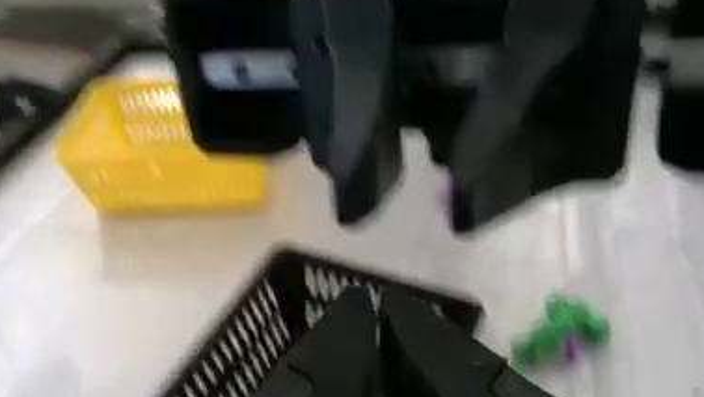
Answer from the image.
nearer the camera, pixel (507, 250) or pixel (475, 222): pixel (475, 222)
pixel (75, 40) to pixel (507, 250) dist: 2852 millimetres
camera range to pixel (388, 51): 147 millimetres
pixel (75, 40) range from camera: 2753 millimetres
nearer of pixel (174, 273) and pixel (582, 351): pixel (582, 351)
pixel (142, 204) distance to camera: 425 millimetres
